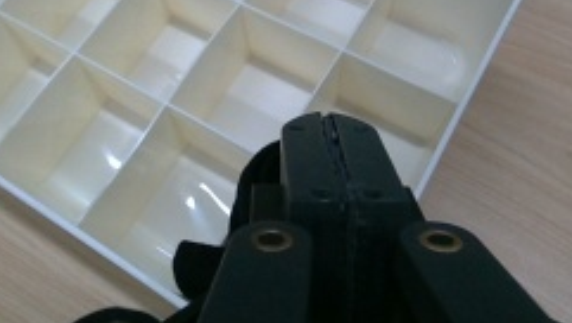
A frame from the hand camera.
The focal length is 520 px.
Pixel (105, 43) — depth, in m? about 0.264 metres
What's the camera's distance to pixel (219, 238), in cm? about 25.9 centimetres
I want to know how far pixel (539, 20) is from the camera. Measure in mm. about 291 millimetres
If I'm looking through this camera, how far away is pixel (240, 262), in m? about 0.067 metres
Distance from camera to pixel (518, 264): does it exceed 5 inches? yes
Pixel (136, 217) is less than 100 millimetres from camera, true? no
